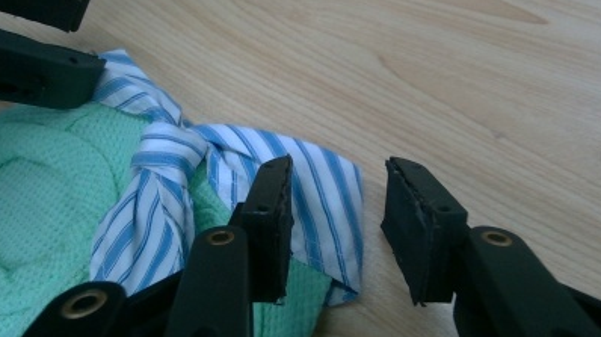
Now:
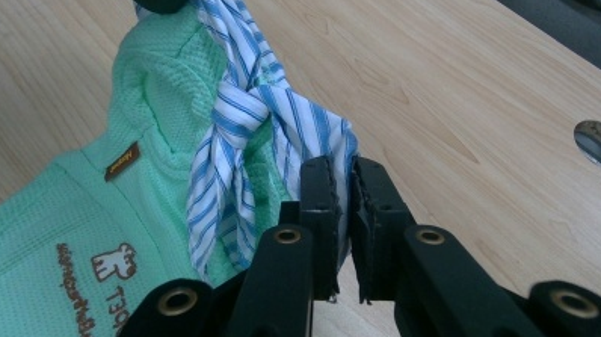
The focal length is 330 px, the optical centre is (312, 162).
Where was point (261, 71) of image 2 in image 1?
moved
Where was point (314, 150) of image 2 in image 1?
moved
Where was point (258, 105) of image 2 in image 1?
moved
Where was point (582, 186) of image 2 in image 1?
out of view
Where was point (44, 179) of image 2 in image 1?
out of view
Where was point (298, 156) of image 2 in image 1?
moved
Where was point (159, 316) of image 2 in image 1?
on the gripper
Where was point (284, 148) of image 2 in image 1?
moved
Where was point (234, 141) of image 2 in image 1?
moved
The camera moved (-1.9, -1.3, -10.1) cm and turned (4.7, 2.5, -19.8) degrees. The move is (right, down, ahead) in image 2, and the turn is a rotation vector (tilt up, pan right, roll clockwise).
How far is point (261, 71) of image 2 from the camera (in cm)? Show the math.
Same point in image 1: it moved, so can't triangulate
Depth by eye ≈ 10.8 cm
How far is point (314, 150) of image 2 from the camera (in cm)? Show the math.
Same point in image 1: it moved, so can't triangulate
Depth by eye ≈ 9.3 cm
